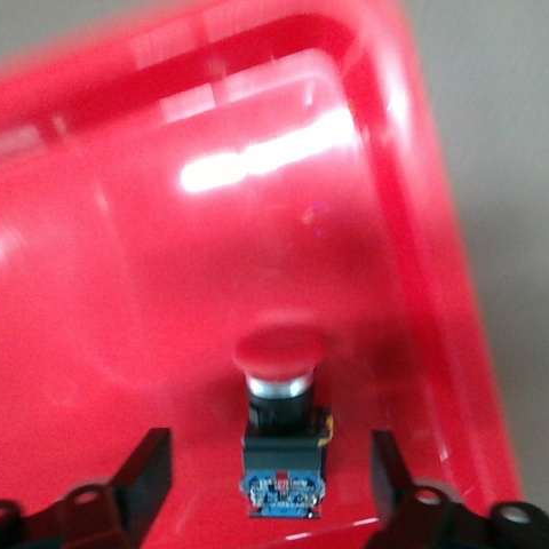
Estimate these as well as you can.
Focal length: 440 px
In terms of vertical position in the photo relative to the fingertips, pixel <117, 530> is further down.
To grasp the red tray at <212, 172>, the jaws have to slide left.
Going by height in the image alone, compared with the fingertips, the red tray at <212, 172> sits higher.
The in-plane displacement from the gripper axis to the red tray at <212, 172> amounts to 0.03 m to the left and 0.11 m up.
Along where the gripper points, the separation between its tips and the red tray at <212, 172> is 0.03 m.
